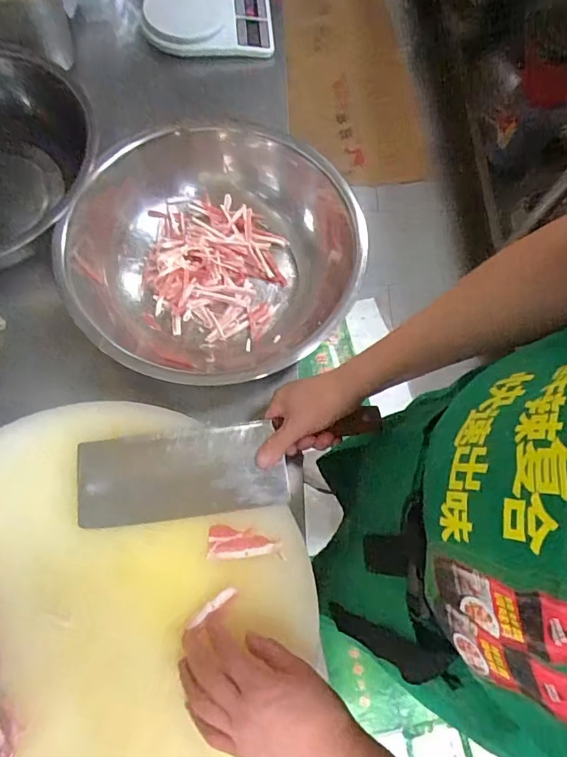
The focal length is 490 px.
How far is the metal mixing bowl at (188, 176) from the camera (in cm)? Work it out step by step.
Endpoints: (51, 255), (367, 255)
Physical span ≈ 43.0 cm
Span in pixels = 367 - 51 = 316 px
Depth = focal length × physical span / span in pixels = 490 × 43.0 / 316 = 66.7 cm
